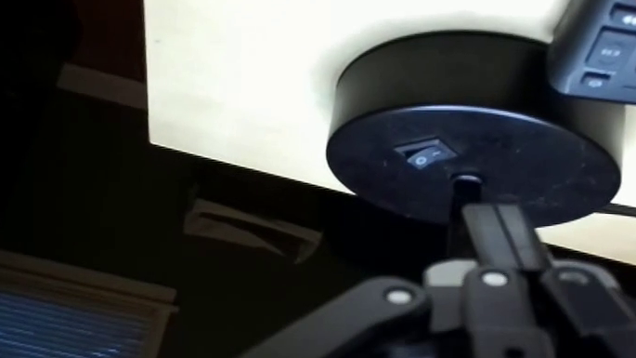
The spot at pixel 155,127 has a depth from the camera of 15 in.
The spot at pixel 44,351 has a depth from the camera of 89 in.
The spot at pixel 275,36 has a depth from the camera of 11 in.
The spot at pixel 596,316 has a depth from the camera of 4 in.
